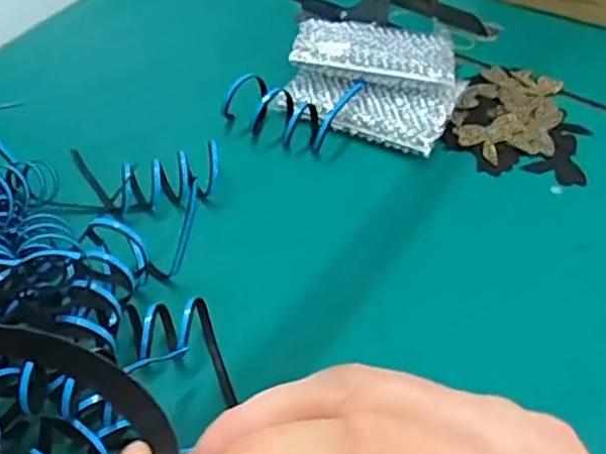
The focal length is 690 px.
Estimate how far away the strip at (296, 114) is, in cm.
87.8
